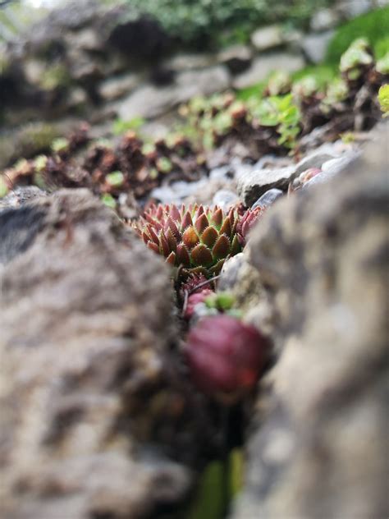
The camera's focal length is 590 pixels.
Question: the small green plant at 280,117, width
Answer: 3.4 cm.

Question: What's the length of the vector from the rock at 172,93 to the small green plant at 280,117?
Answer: 51.9 cm.

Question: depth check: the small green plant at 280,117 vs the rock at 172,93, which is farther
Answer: The rock.

